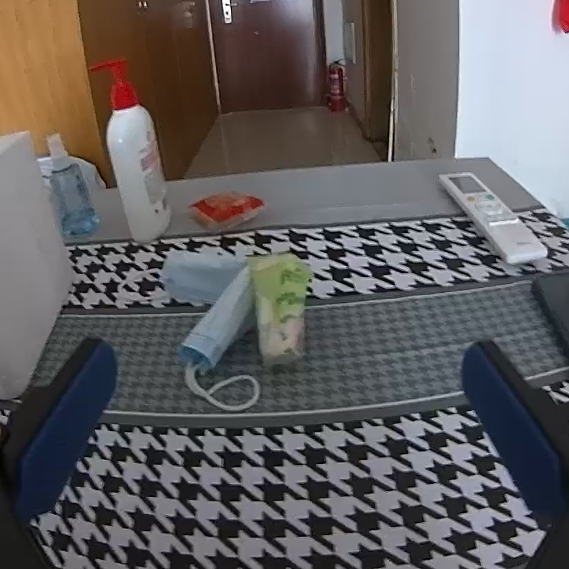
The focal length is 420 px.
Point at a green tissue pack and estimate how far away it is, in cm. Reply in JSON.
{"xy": [281, 305], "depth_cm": 27.9}
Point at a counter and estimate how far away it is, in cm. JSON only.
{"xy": [288, 497], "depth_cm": 19.5}
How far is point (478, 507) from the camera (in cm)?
17.2
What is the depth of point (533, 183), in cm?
140.7
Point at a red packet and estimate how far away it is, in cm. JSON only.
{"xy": [227, 208], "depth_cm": 45.1}
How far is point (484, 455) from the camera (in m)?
0.202
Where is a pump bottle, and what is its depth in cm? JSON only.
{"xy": [137, 168], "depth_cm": 40.9}
